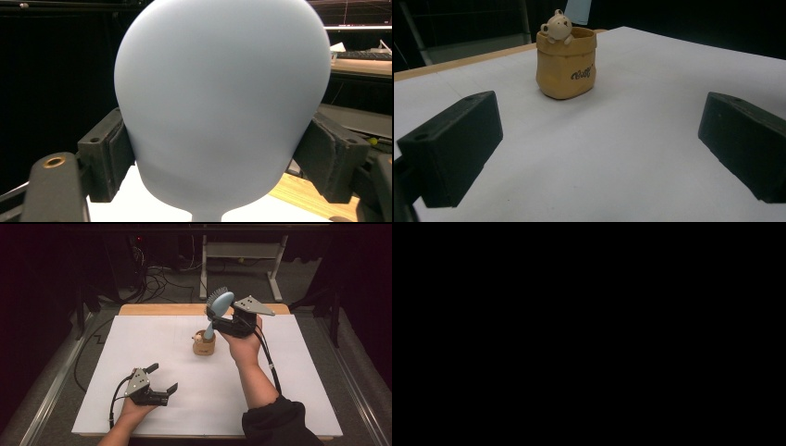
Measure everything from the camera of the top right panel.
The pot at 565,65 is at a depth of 0.241 m.
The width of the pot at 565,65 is 0.073 m.
